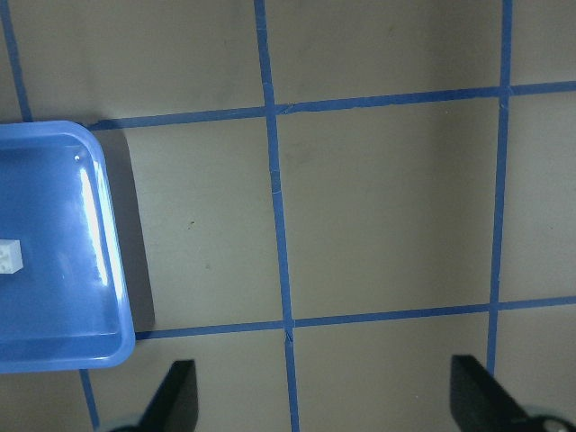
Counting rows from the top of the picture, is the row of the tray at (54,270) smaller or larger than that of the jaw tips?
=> smaller
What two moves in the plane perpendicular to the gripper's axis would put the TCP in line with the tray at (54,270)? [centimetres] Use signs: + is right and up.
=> -27.2, -3.5
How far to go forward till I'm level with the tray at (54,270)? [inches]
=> 11.7
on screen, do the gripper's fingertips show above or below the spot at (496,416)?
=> above
